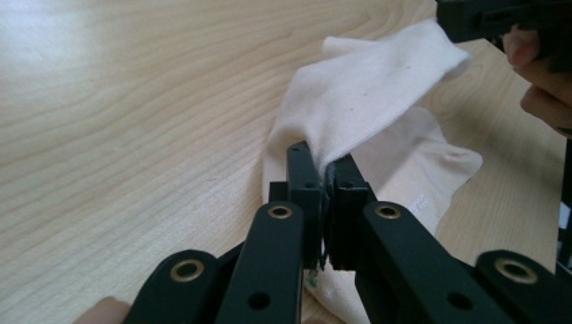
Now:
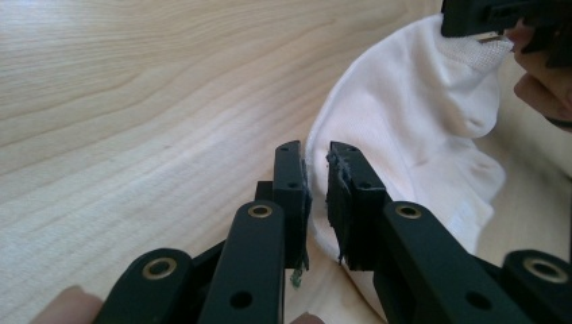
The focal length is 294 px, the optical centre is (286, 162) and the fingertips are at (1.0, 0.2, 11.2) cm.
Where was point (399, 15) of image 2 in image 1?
[361, 23]
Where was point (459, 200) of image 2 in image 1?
[416, 192]
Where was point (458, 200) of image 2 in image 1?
[415, 192]
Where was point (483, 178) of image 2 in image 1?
[453, 168]
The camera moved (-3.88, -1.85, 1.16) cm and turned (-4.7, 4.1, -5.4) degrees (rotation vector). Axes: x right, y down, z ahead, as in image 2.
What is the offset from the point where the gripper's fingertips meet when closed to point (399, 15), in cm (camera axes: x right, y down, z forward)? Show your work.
Same point in image 1: (361, 23)
Lens distortion: small
Without the rotation = (361, 23) rotated by (4.7, -4.1, 5.4) degrees = (356, 2)
Parallax in x = 356 - 399 = -43 px
Pixels from centre = 356 - 286 = 70 px
Depth = (focal length * move right - pixels from centre * move ahead) / parallax = (294 * (-3.88) - 70 * 1.16) / (-43) = (-1140.72 - 81.2) / (-43) = -1221.92 / (-43) = 28.4 cm
Right of the camera ~ 11.1 cm
Down from the camera ~ -14.3 cm
Offset = (right, down, depth) - fingertips = (11.1, -14.3, 28.4) - (1.0, 0.2, 11.2) = (10.1, -14.5, 17.2) cm
Would the fingertips close on that exact spot? no
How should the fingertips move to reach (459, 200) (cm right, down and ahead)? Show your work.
Same point in image 1: (416, 192)
Lens distortion: small
Without the rotation = (416, 192) rotated by (4.7, -4.1, 5.4) degrees = (389, 178)
Parallax in x = 389 - 459 = -70 px
Pixels from centre = 389 - 286 = 103 px
Depth = (focal length * move right - pixels from centre * move ahead) / parallax = (294 * (-3.88) - 103 * 1.16) / (-70) = (-1140.72 - 119.48) / (-70) = -1260.2 / (-70) = 18.0 cm
Right of the camera = (x - centre x) * depth / focal length = (459 - 286) * 18.0 / 294 = 10.6 cm
Down from the camera = (y - centre y) * depth / focal length = (200 - 162) * 18.0 / 294 = 2.3 cm
Offset = (right, down, depth) - fingertips = (10.6, 2.3, 18.0) - (1.0, 0.2, 11.2) = (9.6, 2.1, 6.8) cm
Would the fingertips close on that exact spot? no
